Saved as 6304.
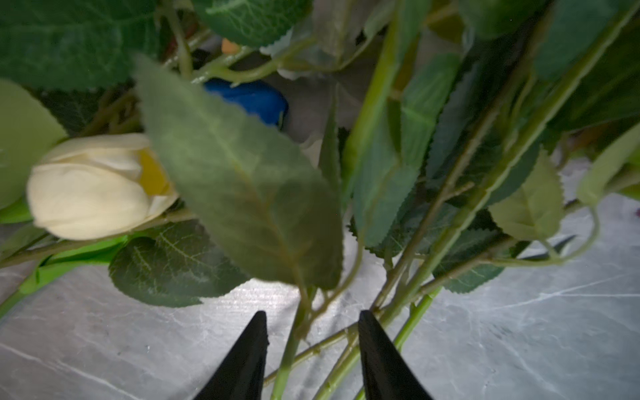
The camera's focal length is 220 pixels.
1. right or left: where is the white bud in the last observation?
Left
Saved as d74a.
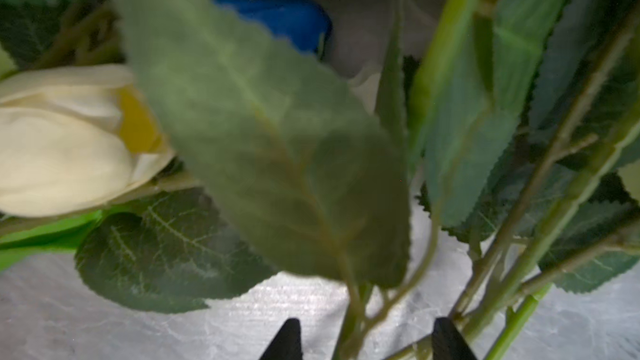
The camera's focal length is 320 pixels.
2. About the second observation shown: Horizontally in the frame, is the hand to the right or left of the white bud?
Right
